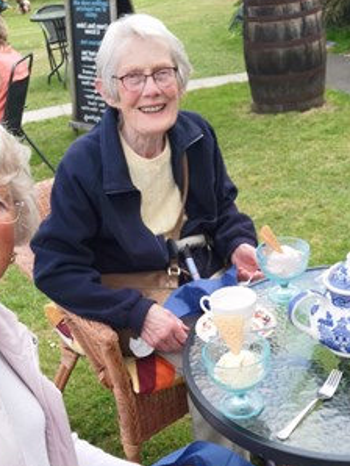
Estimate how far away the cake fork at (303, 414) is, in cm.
176.4
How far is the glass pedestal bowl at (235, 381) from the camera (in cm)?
177.0
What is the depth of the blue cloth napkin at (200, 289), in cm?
232.4
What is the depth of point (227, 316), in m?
1.759
